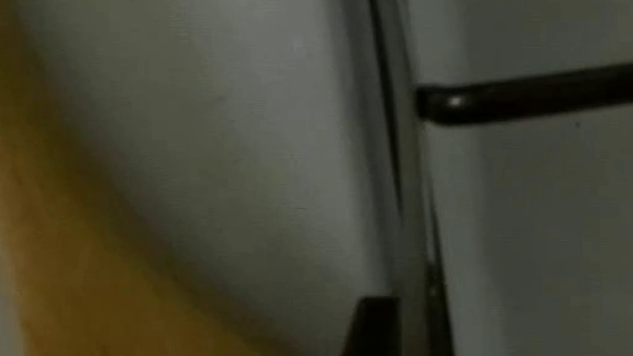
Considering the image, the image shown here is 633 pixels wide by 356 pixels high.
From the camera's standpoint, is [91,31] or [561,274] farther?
[561,274]

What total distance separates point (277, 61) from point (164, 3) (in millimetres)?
22

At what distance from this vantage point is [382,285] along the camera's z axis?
0.592 ft

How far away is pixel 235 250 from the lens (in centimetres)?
18.1

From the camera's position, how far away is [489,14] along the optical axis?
7.55 inches

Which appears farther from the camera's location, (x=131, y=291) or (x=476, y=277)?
(x=476, y=277)

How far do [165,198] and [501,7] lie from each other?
0.080 meters

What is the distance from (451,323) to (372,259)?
3.4cm

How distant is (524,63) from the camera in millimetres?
193

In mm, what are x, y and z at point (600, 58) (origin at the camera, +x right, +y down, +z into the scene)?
(62, -27, 192)

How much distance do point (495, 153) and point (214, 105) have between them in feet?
0.201

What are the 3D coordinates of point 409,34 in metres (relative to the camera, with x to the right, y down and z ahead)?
(0.019, -0.029, 0.181)

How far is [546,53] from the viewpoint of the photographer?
0.193 metres

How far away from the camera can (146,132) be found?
0.585 ft

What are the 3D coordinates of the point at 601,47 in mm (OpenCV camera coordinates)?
(62, -29, 192)

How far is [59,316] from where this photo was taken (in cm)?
17.7

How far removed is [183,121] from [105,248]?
0.092 ft

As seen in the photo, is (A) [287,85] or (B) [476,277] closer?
(A) [287,85]

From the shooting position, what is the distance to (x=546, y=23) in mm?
192

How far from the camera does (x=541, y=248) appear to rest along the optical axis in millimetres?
200

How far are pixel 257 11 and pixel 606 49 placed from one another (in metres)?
0.076
